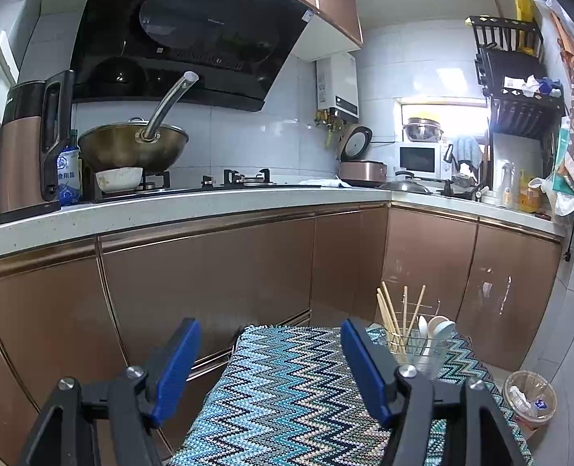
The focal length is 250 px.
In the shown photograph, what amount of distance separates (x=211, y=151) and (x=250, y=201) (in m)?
0.656

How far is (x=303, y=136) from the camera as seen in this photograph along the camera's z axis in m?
1.481

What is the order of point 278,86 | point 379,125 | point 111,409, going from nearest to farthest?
point 111,409 < point 278,86 < point 379,125

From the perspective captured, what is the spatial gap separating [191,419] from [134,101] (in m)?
1.117

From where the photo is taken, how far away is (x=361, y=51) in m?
1.597

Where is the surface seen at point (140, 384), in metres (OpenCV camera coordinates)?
(-0.051, 0.053, 0.067)

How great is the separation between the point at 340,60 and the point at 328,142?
0.616 meters

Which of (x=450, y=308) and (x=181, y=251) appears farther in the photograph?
(x=450, y=308)

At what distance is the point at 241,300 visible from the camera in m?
0.587

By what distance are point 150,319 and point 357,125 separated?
1618 mm

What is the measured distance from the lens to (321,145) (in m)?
1.607

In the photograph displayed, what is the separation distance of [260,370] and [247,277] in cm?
22.0

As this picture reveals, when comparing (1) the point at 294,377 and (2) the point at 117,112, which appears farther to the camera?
(2) the point at 117,112

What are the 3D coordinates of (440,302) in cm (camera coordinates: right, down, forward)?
(74.2, 31.6, 102.3)

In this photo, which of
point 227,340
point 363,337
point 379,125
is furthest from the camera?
point 379,125

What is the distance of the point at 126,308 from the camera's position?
381mm

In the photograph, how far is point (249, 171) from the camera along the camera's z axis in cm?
124.4

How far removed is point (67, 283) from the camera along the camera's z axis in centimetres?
29.3

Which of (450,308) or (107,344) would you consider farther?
(450,308)

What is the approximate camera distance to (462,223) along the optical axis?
922 millimetres

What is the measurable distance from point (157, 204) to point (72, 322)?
0.266m

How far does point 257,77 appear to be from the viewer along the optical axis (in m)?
0.990

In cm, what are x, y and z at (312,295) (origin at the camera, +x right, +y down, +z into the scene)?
(8.5, 20.1, 80.4)
